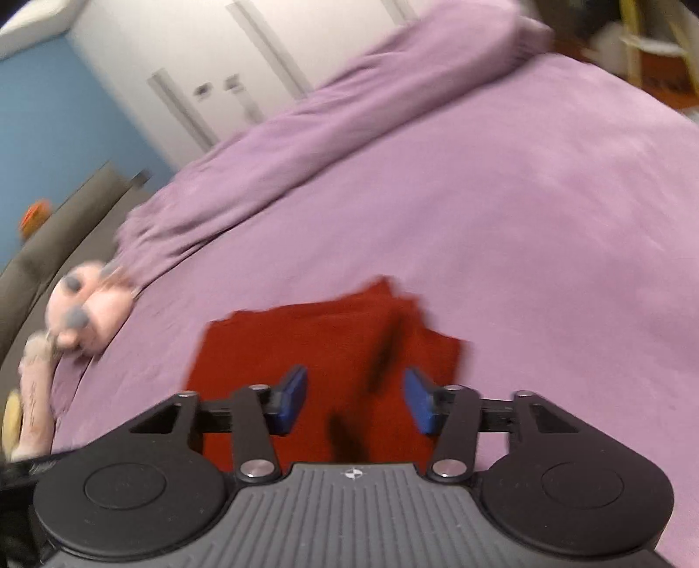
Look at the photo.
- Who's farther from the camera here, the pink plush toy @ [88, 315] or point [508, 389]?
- The pink plush toy @ [88, 315].
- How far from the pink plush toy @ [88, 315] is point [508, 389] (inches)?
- 41.1 inches.
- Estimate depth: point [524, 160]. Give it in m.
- 0.307 meters.
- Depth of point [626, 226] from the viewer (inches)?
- 7.4 inches.
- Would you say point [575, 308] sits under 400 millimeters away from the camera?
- Yes.
